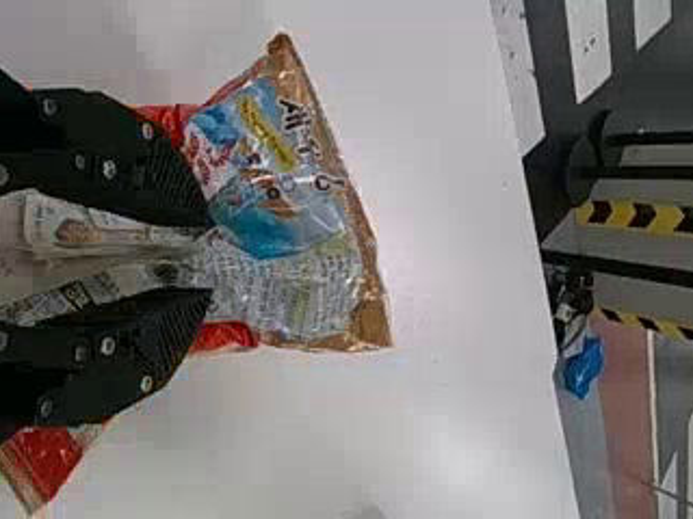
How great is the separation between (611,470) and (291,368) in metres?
3.98

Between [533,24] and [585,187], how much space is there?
0.85m

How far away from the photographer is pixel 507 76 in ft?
5.83

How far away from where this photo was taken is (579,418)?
9.276 feet

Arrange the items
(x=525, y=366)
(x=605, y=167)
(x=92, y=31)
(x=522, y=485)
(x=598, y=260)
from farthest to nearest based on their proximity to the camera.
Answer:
1. (x=605, y=167)
2. (x=598, y=260)
3. (x=522, y=485)
4. (x=525, y=366)
5. (x=92, y=31)

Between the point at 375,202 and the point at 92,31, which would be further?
the point at 375,202

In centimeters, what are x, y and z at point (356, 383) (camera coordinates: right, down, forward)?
(0.9, 10.8, 40.8)

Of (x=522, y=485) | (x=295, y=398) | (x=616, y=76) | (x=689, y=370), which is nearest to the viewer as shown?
(x=295, y=398)

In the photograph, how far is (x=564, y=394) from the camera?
103.02 inches

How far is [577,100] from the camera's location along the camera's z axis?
2.17 metres

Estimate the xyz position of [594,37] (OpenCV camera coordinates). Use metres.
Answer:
(1.175, -1.054, 2.186)

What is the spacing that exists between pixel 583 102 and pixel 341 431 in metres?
2.33

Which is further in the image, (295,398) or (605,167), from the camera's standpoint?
(605,167)

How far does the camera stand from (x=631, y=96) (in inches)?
101.44

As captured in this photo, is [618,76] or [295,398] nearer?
[295,398]

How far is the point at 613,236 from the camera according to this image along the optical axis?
7.421ft

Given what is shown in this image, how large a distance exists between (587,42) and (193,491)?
2.50m

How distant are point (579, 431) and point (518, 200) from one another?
2.88 metres

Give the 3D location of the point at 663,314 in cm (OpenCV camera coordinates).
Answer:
(158.2, 27.6, 230.2)

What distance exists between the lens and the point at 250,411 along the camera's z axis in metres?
0.34

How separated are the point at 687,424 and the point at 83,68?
20.540ft

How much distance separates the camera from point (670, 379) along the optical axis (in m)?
4.09

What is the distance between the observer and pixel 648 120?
9.223 feet
